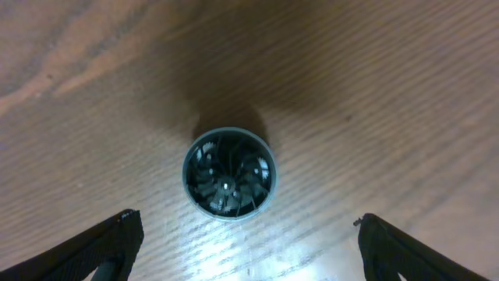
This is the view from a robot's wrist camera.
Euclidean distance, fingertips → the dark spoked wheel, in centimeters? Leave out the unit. 4.3
